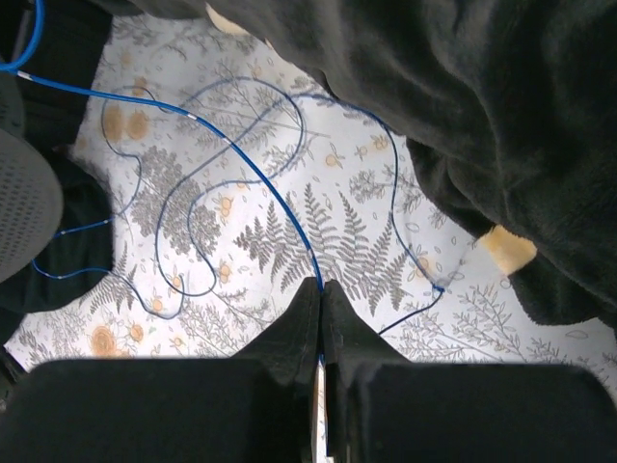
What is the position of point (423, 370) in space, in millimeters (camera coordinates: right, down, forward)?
(9, 11, 33)

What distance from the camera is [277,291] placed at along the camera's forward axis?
35.4 centimetres

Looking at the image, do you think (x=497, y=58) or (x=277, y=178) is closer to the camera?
(x=497, y=58)

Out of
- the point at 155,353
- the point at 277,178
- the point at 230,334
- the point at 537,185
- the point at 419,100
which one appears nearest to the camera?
the point at 537,185

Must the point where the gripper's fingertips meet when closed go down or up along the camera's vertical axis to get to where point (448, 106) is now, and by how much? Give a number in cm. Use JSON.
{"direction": "up", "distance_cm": 7.3}

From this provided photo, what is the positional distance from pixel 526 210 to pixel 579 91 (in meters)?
0.064

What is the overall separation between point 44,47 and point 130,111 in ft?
0.298

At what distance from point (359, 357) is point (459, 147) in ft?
0.501

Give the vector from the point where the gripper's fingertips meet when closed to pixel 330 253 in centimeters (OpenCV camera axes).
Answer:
(1.2, -0.3, 18.0)

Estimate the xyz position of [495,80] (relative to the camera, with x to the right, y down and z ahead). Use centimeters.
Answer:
(6.1, -5.0, 13.4)

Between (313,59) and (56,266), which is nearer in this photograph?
(313,59)

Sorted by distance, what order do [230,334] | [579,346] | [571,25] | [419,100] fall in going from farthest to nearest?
[230,334] > [579,346] > [419,100] > [571,25]

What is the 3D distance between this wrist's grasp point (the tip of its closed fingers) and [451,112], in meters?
0.096

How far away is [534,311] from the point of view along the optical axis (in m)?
0.240

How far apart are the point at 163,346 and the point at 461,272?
0.297 metres

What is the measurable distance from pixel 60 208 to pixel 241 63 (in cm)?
21.0

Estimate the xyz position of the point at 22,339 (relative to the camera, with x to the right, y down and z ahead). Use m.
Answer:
(-0.363, 0.137, 0.538)

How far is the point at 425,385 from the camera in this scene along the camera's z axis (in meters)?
0.032

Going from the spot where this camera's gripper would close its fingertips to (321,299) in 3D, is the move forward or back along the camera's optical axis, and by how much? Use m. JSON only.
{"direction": "back", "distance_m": 0.030}

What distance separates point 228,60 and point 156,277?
0.719 feet

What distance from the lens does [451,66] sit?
5.84 inches

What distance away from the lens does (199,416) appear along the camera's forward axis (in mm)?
31

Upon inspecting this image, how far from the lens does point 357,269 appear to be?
1.045 ft

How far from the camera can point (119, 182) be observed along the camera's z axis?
0.447 meters

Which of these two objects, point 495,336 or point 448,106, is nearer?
point 448,106

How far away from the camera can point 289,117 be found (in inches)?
13.61

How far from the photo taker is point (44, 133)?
0.446 metres
